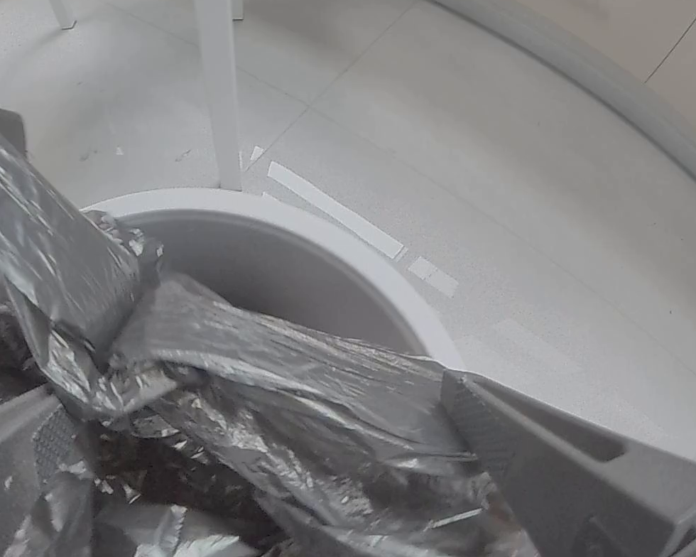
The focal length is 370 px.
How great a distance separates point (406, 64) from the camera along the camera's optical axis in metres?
0.567

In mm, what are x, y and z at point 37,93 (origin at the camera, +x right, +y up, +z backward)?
(-475, 271, -384)

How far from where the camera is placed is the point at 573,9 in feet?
1.657

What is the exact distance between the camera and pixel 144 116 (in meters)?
0.419

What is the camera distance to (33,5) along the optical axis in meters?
0.432

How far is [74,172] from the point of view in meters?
0.370

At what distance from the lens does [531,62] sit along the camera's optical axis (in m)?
0.658

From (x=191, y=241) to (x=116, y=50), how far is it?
54.2 centimetres

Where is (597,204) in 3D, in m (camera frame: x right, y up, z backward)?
(0.411, 0.099, -0.552)

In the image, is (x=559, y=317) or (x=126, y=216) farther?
(x=559, y=317)

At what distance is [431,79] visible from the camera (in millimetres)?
565

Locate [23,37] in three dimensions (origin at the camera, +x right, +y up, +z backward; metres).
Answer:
(-0.591, 0.428, -0.404)

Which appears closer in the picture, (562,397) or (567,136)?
(562,397)

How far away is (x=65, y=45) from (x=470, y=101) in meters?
0.718

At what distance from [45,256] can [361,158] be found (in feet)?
1.449

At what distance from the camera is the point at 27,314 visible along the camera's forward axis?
66mm

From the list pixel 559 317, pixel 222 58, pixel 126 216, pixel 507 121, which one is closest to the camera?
pixel 126 216

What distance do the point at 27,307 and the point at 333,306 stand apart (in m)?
0.133

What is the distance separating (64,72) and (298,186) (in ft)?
1.443

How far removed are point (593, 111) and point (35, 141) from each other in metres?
0.995

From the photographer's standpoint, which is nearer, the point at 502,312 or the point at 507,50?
the point at 502,312

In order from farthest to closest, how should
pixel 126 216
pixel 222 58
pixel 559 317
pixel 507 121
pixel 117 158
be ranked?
pixel 507 121, pixel 559 317, pixel 117 158, pixel 222 58, pixel 126 216

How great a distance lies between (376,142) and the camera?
1.605 feet
